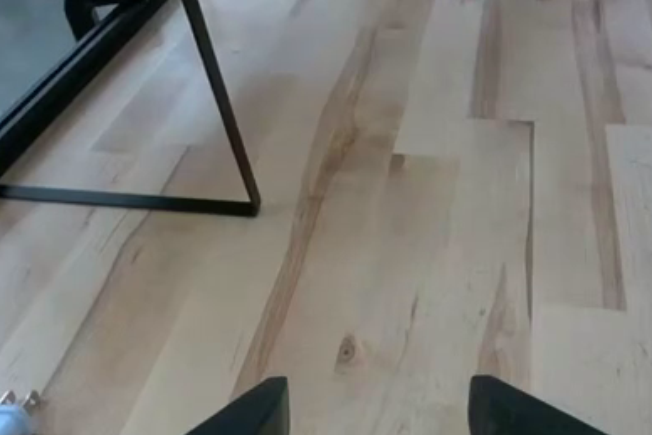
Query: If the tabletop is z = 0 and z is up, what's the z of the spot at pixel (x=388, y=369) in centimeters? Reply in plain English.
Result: Relative to the tabletop, the height of the spot at pixel (x=388, y=369) is 0.0 centimeters.
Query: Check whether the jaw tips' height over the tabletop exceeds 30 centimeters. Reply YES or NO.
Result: NO
